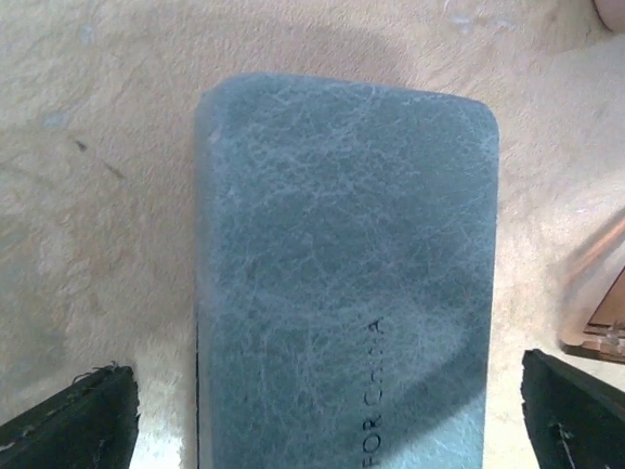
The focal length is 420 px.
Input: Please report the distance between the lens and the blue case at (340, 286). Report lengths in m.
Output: 0.081m.
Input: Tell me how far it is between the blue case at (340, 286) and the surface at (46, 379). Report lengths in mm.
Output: 69mm.
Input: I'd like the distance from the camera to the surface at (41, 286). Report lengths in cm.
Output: 9.2cm.
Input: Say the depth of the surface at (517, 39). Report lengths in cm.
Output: 13.7cm.
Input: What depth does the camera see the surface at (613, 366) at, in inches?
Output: 7.0in.
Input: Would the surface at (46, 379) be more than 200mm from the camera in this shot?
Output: No.
